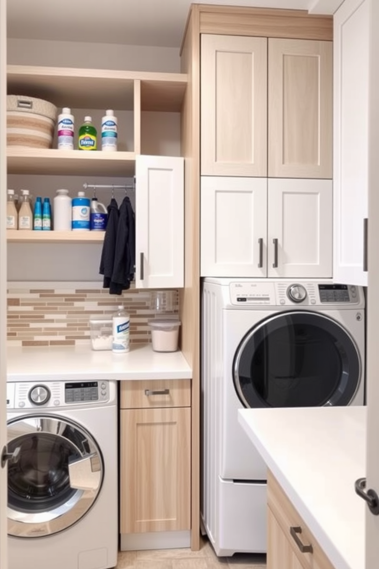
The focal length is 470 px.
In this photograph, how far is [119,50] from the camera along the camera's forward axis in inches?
106

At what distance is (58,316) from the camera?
2691mm

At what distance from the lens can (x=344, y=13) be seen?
1979 mm

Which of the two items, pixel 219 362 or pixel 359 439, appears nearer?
pixel 359 439

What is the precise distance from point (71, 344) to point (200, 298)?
0.91 meters

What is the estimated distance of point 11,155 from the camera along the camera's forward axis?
2266mm

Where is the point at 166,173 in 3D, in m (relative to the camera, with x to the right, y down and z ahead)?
(-0.12, -0.56, 2.36)

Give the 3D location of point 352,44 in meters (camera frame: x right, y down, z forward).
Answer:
(0.66, -0.96, 1.89)

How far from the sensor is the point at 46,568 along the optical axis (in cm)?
202

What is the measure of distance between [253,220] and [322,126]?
55cm

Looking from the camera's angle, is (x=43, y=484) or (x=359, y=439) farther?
(x=43, y=484)

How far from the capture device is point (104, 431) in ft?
6.80

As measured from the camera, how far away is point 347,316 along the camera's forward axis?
2031 mm

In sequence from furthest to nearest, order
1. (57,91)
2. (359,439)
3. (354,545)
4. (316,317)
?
(57,91)
(316,317)
(359,439)
(354,545)

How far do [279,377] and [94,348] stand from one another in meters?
1.08

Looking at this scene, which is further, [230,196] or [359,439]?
[230,196]

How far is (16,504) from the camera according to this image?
6.64 feet

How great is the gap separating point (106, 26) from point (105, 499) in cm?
232

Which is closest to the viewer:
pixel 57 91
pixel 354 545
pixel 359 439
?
pixel 354 545

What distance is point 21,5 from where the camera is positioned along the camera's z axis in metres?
2.22

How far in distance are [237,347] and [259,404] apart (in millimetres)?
265

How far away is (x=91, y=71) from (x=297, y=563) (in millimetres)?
2184

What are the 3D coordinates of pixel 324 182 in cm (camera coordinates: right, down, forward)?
(64, -48, 222)
